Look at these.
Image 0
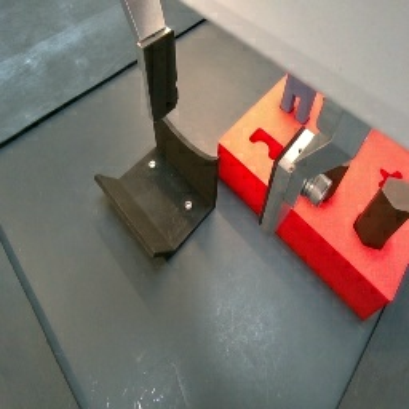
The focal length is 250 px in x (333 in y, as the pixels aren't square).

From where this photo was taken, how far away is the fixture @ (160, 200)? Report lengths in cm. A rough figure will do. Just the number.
34
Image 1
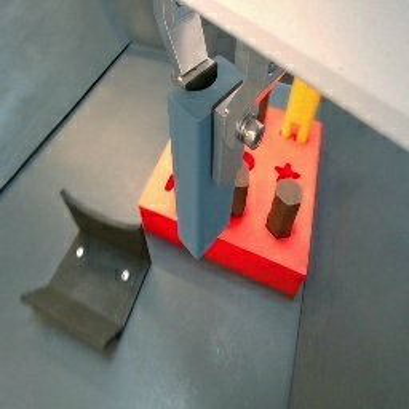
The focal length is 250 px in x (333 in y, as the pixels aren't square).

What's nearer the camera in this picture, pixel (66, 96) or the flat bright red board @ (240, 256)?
flat bright red board @ (240, 256)
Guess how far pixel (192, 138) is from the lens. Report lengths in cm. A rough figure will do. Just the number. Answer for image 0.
40
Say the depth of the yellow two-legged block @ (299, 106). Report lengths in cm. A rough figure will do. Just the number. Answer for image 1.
37
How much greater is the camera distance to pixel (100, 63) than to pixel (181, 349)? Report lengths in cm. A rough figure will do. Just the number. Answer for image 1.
28
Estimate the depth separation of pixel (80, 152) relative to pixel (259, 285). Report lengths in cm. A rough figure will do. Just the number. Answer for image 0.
9
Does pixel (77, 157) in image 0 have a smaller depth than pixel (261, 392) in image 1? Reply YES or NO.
NO
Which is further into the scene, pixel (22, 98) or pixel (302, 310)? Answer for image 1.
pixel (22, 98)
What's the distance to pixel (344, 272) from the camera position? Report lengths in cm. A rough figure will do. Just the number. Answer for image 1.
30
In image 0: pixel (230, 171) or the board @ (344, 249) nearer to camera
board @ (344, 249)
